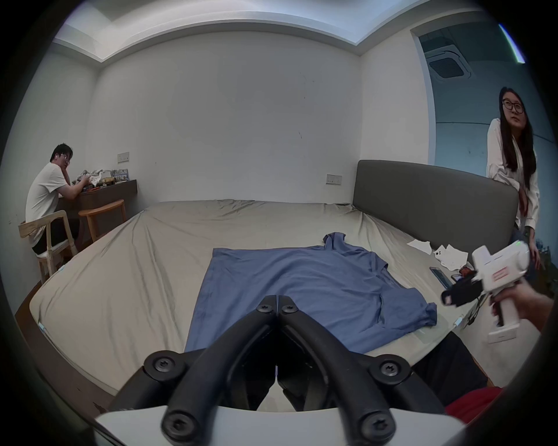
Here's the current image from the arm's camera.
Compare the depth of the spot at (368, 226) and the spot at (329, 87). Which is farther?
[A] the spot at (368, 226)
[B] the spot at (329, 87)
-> B
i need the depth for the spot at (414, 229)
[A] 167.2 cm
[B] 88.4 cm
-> B
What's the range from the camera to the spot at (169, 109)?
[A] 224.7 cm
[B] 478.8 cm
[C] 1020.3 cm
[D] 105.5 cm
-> D
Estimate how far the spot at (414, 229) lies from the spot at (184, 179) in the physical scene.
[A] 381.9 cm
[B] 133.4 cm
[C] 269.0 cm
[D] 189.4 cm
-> D
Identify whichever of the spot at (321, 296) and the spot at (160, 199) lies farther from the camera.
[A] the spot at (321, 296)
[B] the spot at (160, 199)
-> B
